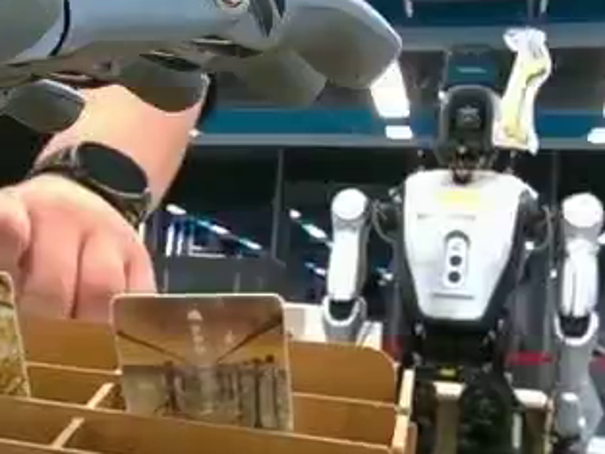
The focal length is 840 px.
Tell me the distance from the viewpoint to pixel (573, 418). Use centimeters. 194.9cm
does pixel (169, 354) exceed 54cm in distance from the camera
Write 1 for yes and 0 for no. 0
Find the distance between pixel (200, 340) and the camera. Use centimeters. 26.9cm
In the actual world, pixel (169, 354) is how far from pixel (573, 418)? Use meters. 1.835m
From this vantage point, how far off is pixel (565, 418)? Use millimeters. 1956mm
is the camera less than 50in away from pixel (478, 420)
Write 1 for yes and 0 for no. 0
